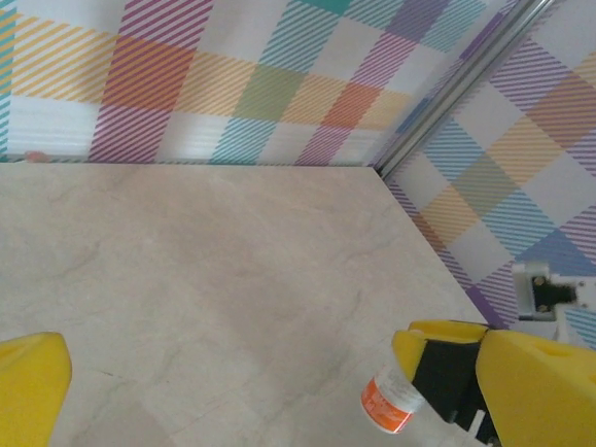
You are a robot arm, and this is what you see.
Question: how far should the hand go to the side and up or down to be in front of the orange-and-white plastic bottle
[millimetres]
Answer: right by 99 mm, then down by 217 mm

Question: How much farther forward along the approach axis is the orange-and-white plastic bottle than the fingertips? [millimetres]
Answer: 154 mm

